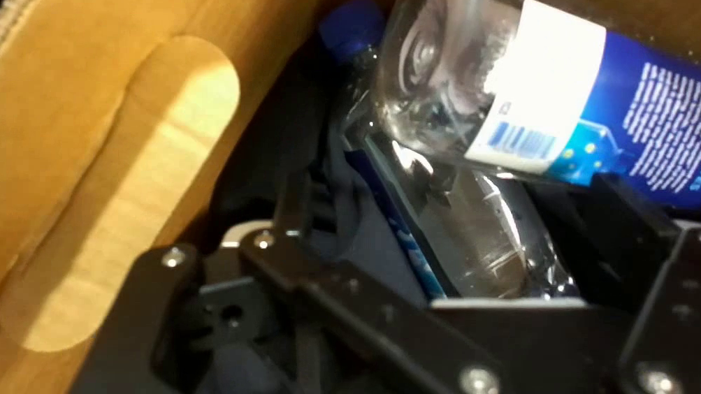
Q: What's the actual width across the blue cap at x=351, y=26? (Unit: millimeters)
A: 29 mm.
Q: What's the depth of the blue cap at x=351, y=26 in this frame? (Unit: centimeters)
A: 22.4 cm.
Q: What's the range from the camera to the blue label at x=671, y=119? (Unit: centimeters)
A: 16.6 cm.
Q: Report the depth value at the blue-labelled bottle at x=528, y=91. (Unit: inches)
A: 5.9 in.
